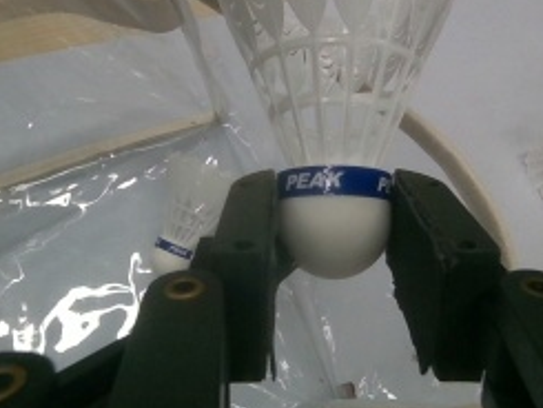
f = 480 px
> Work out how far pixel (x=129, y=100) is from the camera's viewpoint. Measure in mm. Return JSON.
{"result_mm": 371}
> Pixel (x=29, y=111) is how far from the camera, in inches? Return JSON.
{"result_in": 14.0}
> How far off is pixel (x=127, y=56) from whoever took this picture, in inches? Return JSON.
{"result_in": 15.1}
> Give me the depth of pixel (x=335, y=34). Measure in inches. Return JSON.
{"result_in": 3.4}
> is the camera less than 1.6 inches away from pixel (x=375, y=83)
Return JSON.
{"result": false}
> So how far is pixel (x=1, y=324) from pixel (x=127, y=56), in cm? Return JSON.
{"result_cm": 21.4}
